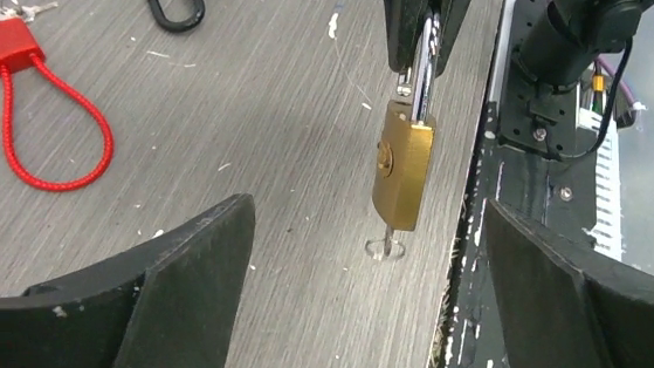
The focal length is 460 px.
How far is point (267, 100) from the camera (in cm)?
36.4
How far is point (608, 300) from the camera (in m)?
0.07
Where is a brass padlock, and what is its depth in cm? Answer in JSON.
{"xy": [404, 149], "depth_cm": 15.9}
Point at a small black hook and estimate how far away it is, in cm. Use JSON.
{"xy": [188, 24], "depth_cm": 37.2}
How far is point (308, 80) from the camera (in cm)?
38.2
